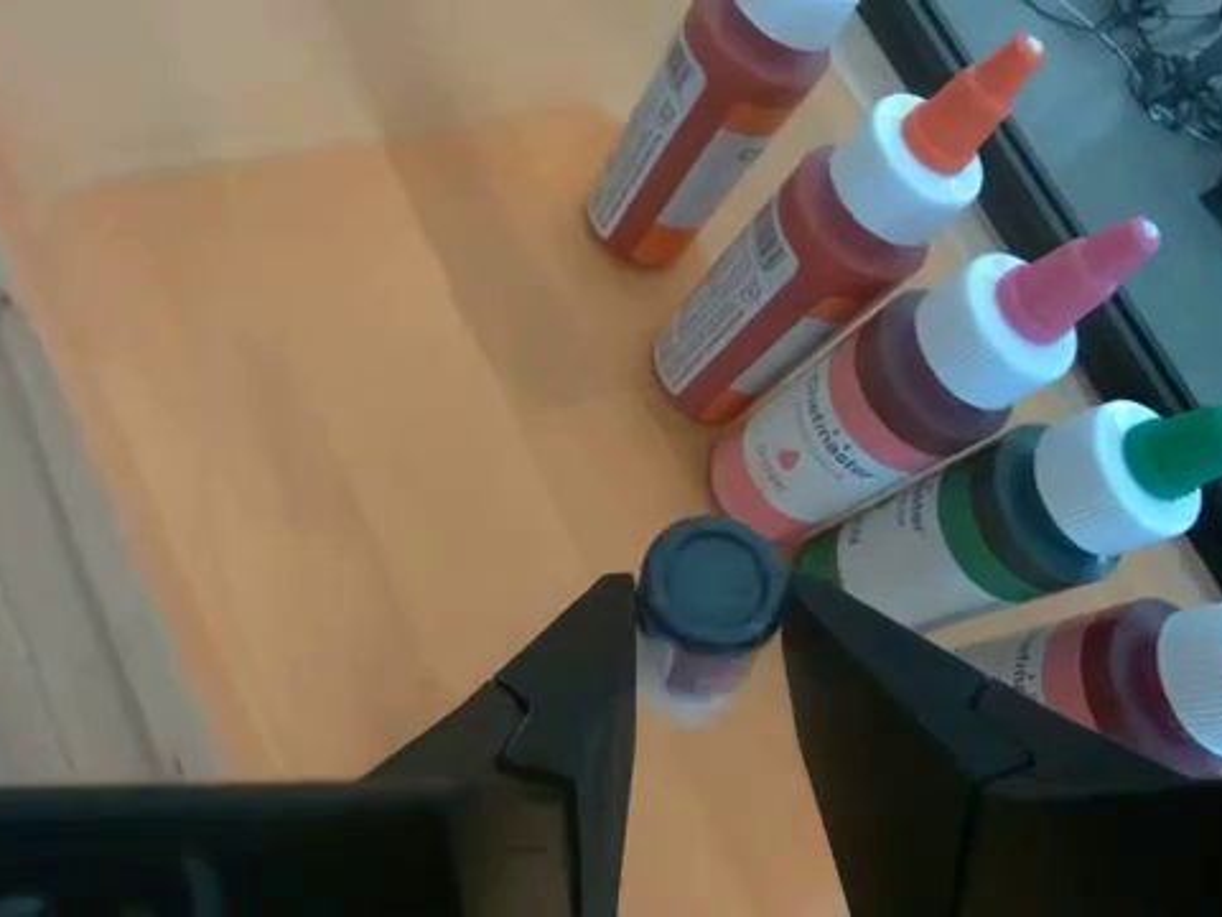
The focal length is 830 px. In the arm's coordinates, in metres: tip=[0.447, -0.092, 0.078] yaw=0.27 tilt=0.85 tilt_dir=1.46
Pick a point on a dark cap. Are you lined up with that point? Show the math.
Dark cap: at (711, 587)
Going straight down, the gripper lands at: (710, 603)
Offset right in the picture ~ -0.003 m
Offset up in the picture ~ 0.001 m
Picture right, in the arm's axes = (cos(yaw), sin(yaw)) = (cos(0.27), sin(0.27)) = (0.964, 0.267)
Picture up, in the arm's axes = (-sin(yaw), cos(yaw)) = (-0.267, 0.964)
Move = offset right * picture right + offset up * picture up = -0.003 * (0.964, 0.267) + 0.001 * (-0.267, 0.964) = (-0.003, 0.000) m
New position = tip + move = (0.447, -0.092) + (-0.003, 0.000) = (0.444, -0.092) m
Distance to move = sqrt((-0.003)**2 + 0.000**2) = 0.003 m
Lined up (within 0.02 m)? 0.003 < 0.02, so yes
